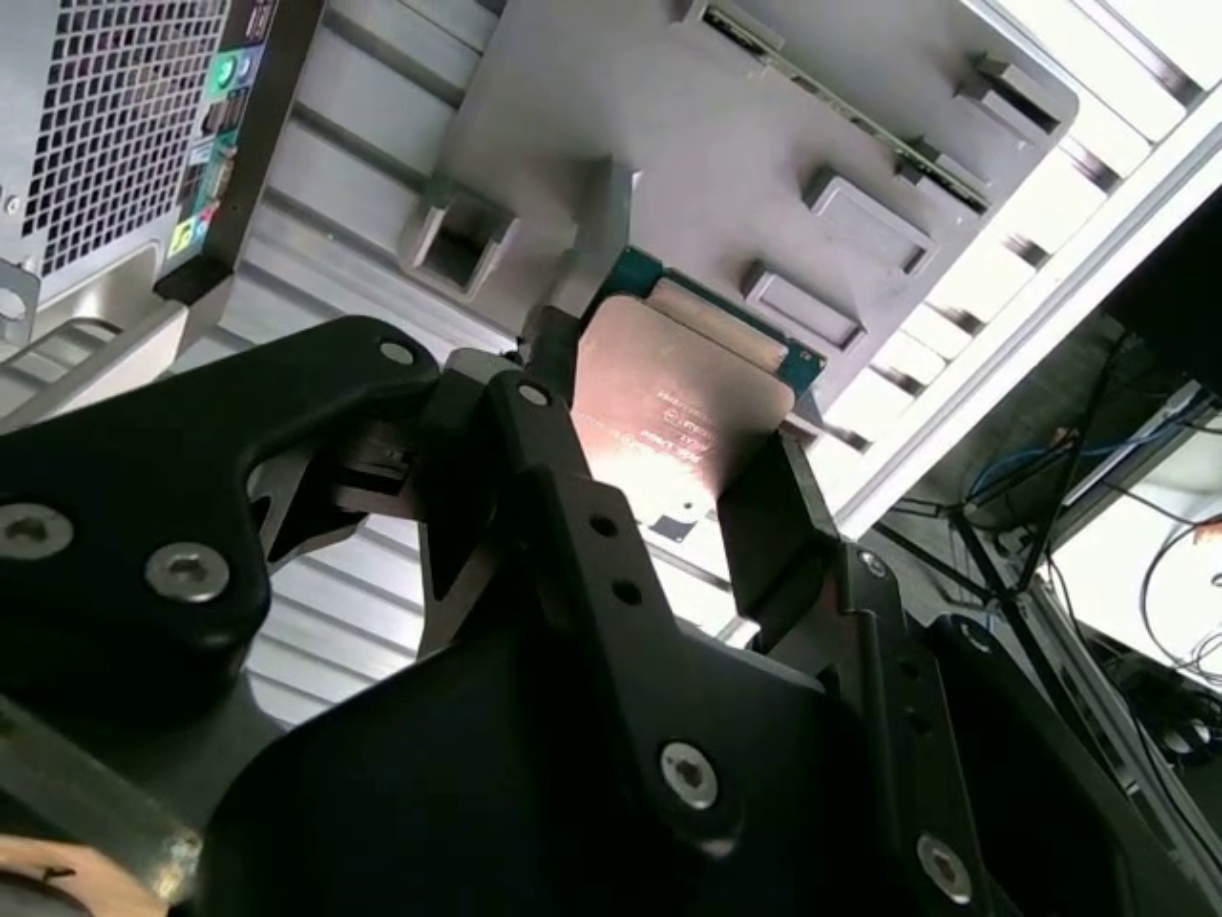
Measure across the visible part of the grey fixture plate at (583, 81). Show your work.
Actual size: about 22.5 cm
Opposite edges: (465, 102), (979, 226)
Size in the image = sqrt((979 - 465)^2 + (226 - 102)^2) = 529 px
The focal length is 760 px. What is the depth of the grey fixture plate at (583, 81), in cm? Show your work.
Distance = focal length * actual size / size in the image = 760 * 22.5 / 529 = 32.3 cm
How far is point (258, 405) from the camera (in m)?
0.084
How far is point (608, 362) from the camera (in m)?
0.139
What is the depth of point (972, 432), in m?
1.359
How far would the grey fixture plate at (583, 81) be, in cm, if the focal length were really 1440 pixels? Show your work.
Distance = focal length * actual size / size in the image = 1440 * 22.5 / 529 = 61.2 cm
